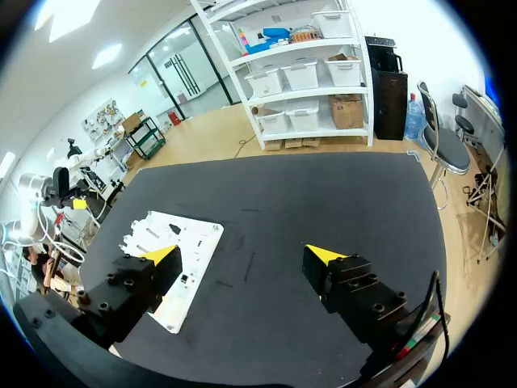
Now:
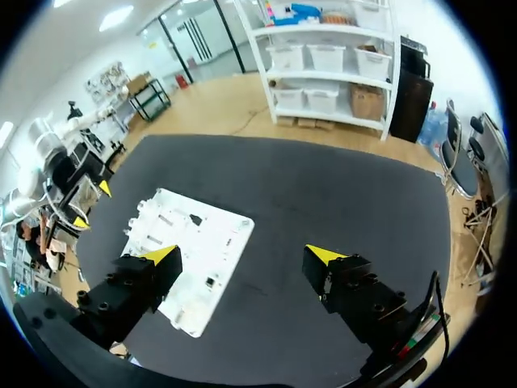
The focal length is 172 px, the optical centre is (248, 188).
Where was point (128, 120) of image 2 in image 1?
[126, 159]
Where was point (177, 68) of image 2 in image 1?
[168, 105]
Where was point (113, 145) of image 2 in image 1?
[113, 184]
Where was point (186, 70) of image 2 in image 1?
[177, 107]
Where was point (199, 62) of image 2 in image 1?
[189, 98]
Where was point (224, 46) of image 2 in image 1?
[210, 79]
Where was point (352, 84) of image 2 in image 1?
[330, 97]
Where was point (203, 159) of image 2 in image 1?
[185, 182]
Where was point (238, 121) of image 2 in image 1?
[229, 152]
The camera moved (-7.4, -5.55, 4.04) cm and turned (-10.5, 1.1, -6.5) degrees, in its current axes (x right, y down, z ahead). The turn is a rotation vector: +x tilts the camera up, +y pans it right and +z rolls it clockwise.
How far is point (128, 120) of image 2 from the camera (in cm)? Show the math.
Match in image 1: (126, 159)
Lens distortion: too large to triangulate
Estimated depth ≈ 277.8 cm
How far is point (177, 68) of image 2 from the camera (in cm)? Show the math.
Match in image 1: (168, 105)
Lens distortion: too large to triangulate
Estimated depth ≈ 286.1 cm
